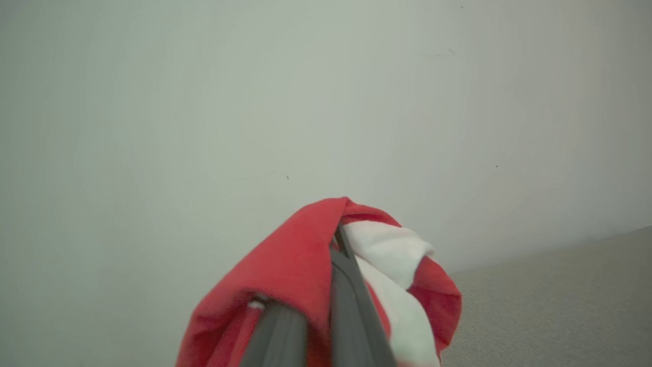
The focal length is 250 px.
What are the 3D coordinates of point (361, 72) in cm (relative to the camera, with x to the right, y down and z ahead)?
(8.7, -26.0, 58.2)

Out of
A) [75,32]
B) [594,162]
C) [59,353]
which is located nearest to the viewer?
[75,32]

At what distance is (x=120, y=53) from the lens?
19.67 inches

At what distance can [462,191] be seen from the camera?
0.67 metres

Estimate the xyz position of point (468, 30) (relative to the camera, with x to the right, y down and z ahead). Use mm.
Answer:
(353, -377, 596)

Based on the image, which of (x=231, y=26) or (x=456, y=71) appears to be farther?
(x=456, y=71)

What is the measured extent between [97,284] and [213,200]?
342 millimetres

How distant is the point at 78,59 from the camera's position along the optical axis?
0.49 meters

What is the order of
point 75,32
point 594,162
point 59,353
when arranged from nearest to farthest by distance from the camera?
1. point 75,32
2. point 59,353
3. point 594,162

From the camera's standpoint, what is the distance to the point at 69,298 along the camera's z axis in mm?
562

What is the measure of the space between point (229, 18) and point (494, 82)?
2.154 feet

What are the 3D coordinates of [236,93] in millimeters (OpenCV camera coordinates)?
(-196, -199, 549)

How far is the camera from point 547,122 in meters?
0.67

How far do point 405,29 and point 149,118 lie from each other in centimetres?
60.9

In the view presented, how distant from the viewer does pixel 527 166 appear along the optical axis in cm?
67.9

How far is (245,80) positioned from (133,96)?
0.24 m

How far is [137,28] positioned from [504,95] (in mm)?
873

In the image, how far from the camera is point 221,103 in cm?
54.9

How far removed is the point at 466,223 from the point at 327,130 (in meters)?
0.46

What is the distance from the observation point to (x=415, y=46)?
1.924ft

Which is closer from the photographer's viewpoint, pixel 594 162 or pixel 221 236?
pixel 221 236

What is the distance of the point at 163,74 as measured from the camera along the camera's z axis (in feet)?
1.71
